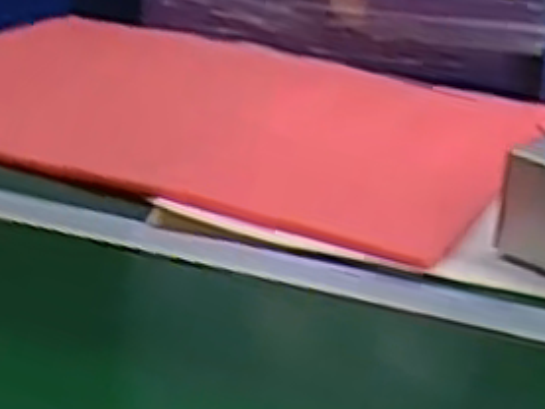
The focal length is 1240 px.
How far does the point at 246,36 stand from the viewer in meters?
1.27

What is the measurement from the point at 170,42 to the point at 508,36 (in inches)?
13.12

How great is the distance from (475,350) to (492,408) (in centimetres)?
6.3

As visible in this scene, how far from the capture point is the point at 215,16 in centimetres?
128.3

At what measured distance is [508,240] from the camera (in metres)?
0.85

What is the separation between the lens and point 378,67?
1.24 metres

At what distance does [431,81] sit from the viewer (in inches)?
48.71

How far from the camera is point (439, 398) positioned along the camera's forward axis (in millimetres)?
1226

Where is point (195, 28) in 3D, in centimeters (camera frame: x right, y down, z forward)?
(-7.9, -18.2, 129.2)

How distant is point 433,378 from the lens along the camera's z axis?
122.3 centimetres

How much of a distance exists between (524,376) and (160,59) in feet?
1.55

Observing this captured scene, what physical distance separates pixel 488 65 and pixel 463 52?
0.03 meters

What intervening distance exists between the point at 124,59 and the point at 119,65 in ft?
0.05

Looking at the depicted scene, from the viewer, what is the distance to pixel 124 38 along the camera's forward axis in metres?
1.23

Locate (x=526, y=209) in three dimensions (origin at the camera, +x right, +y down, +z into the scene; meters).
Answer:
(0.172, 0.003, 0.833)

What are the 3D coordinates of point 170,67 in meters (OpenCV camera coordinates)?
(-0.098, -0.132, 1.209)

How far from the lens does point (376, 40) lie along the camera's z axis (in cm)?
122.9
